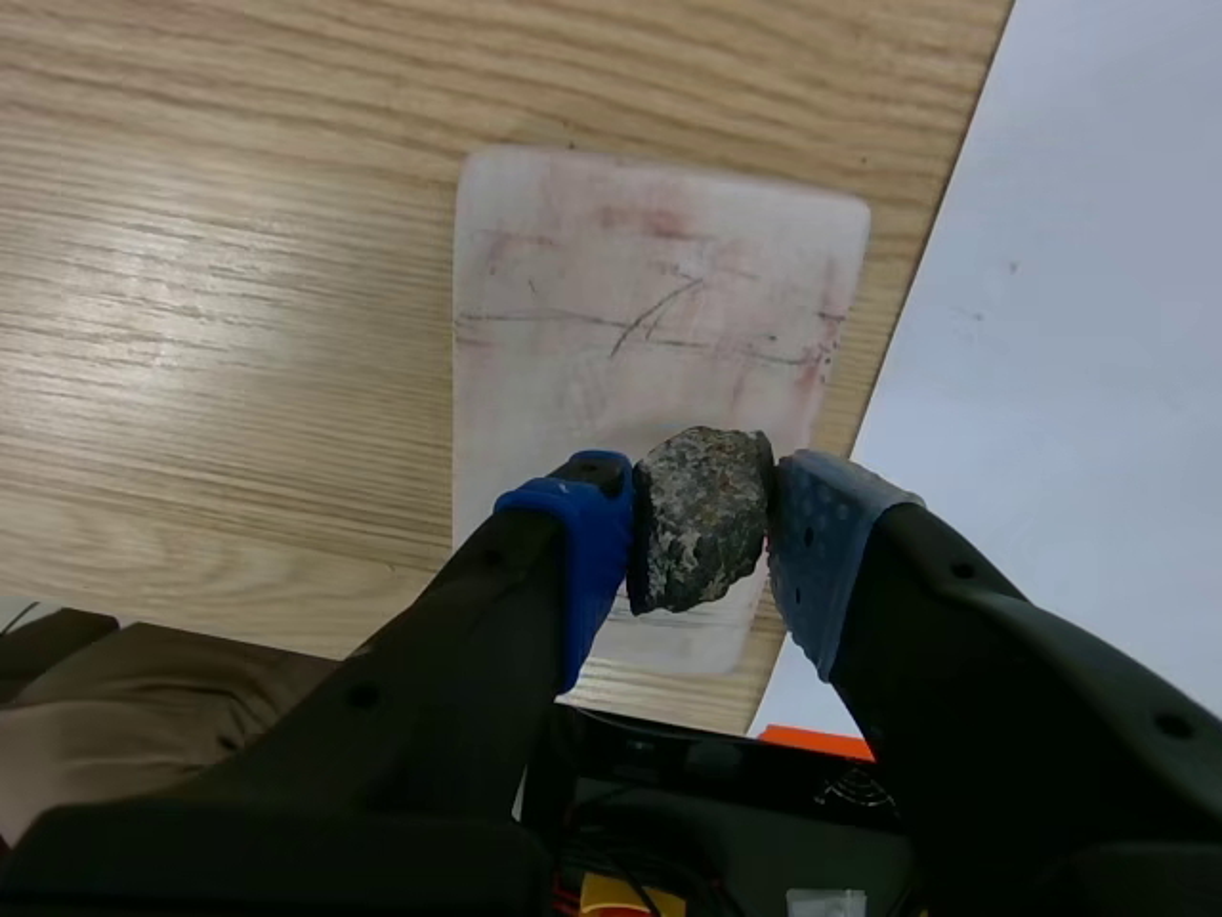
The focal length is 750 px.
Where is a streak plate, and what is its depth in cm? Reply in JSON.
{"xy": [652, 304], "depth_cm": 11.2}
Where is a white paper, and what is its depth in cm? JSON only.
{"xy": [1070, 289], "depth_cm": 11.6}
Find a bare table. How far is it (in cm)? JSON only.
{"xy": [210, 289], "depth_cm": 13.2}
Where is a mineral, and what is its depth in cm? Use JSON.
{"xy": [703, 514], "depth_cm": 12.4}
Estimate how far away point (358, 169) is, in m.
0.118
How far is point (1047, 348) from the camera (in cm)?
12.1
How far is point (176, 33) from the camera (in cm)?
11.0
